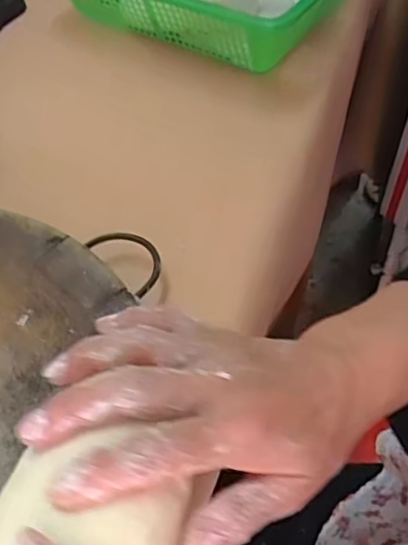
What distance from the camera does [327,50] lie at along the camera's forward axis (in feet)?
2.20

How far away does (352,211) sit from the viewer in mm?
1435

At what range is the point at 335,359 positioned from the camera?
0.917 ft

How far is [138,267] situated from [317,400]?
20.0cm

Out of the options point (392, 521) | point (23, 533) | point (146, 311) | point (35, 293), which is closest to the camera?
point (23, 533)

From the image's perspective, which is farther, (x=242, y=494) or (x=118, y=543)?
(x=242, y=494)

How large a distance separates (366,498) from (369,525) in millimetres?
32

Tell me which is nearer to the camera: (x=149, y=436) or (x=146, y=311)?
(x=149, y=436)

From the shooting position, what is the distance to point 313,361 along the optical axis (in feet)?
0.91

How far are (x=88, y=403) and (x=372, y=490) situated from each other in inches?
12.56

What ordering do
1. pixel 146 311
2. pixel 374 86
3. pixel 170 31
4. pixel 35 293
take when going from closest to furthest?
pixel 146 311 < pixel 35 293 < pixel 170 31 < pixel 374 86

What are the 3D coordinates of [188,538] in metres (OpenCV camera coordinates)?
(-0.006, 0.103, 0.225)

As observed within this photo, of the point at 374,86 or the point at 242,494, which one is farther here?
the point at 374,86

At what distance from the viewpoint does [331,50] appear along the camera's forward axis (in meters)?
0.69

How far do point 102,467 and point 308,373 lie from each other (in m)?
0.10

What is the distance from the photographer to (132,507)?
21.6 centimetres

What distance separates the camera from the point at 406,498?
1.423ft

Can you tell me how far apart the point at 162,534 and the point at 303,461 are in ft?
0.22

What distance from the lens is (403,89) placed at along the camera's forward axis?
0.86 meters

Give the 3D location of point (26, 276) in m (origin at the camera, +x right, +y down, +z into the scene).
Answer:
(-0.113, 0.003, 0.372)

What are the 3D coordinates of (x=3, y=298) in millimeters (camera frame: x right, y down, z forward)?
(-125, 16, 361)

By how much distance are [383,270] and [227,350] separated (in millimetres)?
861

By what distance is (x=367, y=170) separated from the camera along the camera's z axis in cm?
99.2
